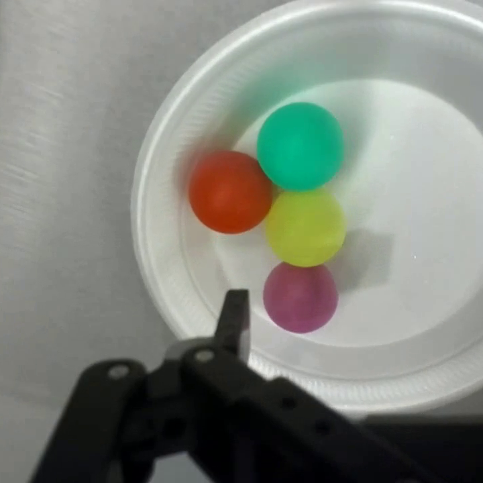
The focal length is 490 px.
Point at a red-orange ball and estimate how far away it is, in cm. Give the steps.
Location: (230, 190)
Endpoints: (188, 192), (272, 192)
Size in pixels = 272 - 188 = 84 px
Real size ≈ 3.8 cm
Distance = focal length · real size / size in pixels = 490 · 3.8 / 84 = 22.2 cm
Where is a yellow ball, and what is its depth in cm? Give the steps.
Location: (304, 223)
Endpoints: (265, 232), (345, 224)
Size in pixels = √((345 - 265)² + (232 - 224)²) = 80 px
Real size ≈ 3.7 cm
Distance = focal length · real size / size in pixels = 490 · 3.7 / 80 = 22.7 cm
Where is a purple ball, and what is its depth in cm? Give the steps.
Location: (301, 296)
Endpoints: (263, 296), (337, 300)
Size in pixels = √((337 - 263)² + (300 - 296)²) = 74 px
Real size ≈ 3.7 cm
Distance = focal length · real size / size in pixels = 490 · 3.7 / 74 = 24.5 cm
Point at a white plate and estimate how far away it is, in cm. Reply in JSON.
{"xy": [468, 186], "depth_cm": 24.3}
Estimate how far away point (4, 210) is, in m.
0.266
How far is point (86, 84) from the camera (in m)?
0.234
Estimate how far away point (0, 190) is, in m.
0.261
